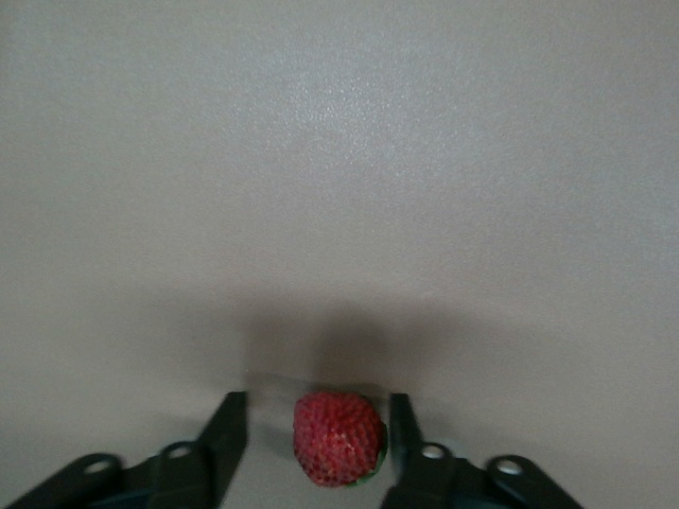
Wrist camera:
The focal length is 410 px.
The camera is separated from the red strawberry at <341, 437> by 0.128m.
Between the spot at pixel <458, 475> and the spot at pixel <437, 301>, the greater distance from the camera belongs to the spot at pixel <437, 301>.
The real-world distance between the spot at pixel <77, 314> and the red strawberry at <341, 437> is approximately 0.110m.
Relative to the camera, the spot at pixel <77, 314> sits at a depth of 0.156m.
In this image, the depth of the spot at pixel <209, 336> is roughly 0.155m.
